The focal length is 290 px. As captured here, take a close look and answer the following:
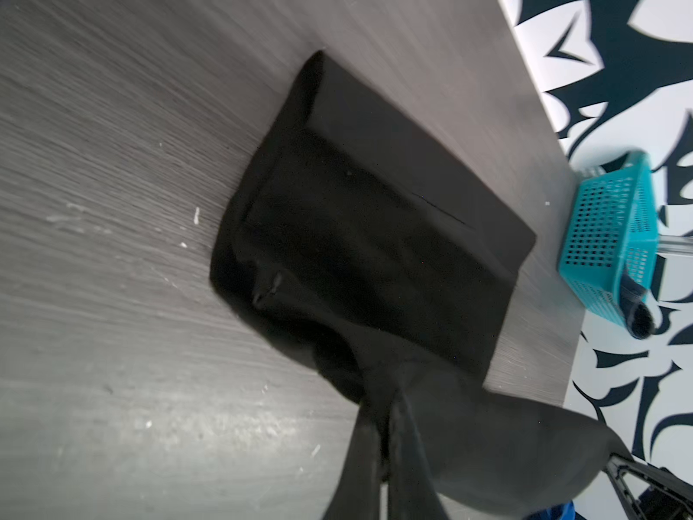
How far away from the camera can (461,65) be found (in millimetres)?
305

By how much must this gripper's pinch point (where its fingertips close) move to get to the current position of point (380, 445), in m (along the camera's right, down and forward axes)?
(-0.001, 0.000, -0.016)

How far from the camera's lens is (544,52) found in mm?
392

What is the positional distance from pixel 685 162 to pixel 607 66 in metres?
0.267

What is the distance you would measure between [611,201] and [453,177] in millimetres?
409

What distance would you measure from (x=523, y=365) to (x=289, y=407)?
0.449 meters

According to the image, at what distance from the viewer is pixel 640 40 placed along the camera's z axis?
32.9cm

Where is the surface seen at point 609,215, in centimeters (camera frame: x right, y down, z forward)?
(48.4, -7.6, 48.2)

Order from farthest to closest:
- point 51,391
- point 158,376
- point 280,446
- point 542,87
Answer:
point 542,87 → point 280,446 → point 158,376 → point 51,391

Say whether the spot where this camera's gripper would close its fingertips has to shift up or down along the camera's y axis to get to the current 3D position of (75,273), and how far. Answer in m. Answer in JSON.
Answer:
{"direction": "up", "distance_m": 0.041}

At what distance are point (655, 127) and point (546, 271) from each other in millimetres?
278

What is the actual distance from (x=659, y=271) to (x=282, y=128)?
3.161 ft

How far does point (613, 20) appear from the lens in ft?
1.061

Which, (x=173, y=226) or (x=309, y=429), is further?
(x=309, y=429)

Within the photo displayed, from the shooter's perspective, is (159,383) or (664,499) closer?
(159,383)

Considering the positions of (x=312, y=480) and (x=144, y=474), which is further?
(x=312, y=480)

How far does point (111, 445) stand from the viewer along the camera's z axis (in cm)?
18.0

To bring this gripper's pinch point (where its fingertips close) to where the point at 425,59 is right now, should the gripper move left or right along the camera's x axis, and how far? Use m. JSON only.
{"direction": "right", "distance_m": 0.067}

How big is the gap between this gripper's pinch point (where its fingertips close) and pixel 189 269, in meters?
0.146

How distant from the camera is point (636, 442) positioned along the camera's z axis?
593 mm

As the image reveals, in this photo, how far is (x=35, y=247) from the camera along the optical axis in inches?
6.01

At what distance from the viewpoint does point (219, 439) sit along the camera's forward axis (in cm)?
21.3

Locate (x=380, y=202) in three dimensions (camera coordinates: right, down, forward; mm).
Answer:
(31, -49, 257)

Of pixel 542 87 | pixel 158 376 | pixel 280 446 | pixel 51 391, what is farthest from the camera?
pixel 542 87

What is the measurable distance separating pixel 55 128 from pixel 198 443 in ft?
0.599

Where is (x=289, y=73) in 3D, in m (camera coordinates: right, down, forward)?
(-0.038, -0.122, 0.205)

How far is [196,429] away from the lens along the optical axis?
204 millimetres
